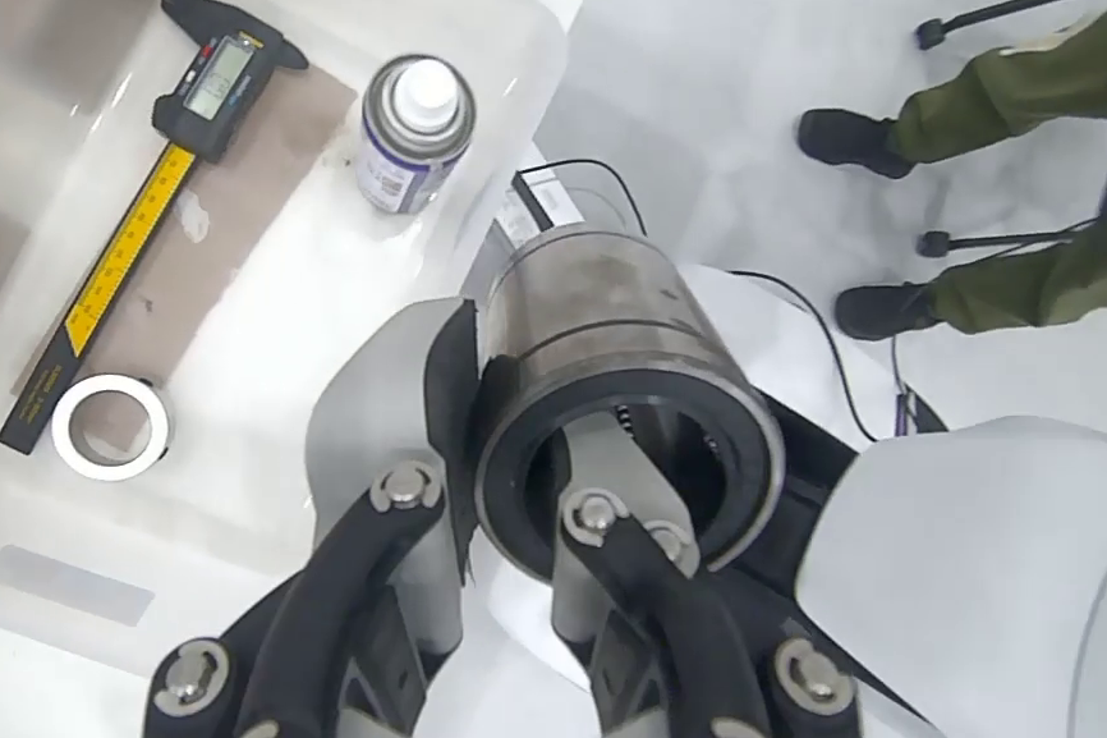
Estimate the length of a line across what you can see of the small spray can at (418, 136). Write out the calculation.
Real span: about 4.3 cm
Opposite edges: (359, 129), (469, 142)
Span in pixels = sqrt((469 - 359)^2 + (142 - 129)^2) = 111 px
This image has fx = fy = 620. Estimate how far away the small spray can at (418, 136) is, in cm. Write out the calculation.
Depth = focal length * real span / span in pixels = 620 * 4.3 / 111 = 24.0 cm
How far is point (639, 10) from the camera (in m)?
1.15
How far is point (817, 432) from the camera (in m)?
0.81
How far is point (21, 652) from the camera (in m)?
0.28
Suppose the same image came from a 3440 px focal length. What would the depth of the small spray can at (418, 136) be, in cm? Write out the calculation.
Depth = focal length * real span / span in pixels = 3440 * 4.3 / 111 = 133.3 cm
